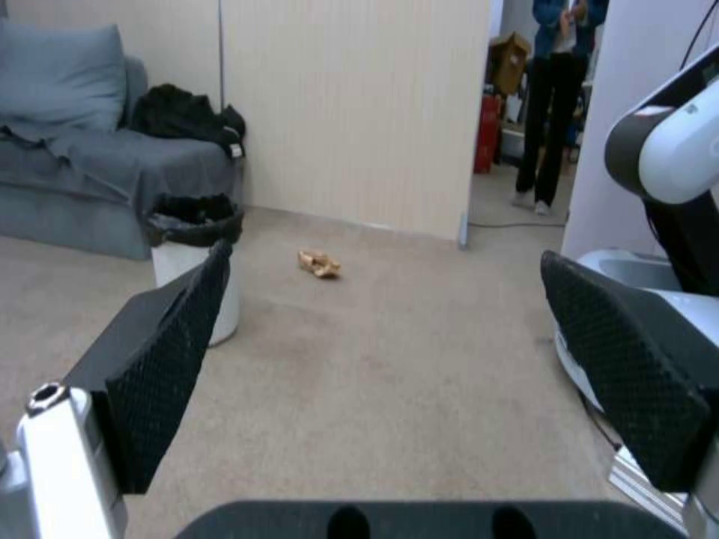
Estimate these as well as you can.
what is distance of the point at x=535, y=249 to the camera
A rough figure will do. 190 cm
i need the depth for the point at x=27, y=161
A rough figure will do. 130 cm
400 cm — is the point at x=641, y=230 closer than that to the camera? yes
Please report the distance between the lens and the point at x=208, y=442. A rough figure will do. 72 cm
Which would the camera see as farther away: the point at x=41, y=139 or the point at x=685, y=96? the point at x=41, y=139
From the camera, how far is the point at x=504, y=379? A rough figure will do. 96 cm
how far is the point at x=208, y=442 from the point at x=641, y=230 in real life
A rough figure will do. 186 cm
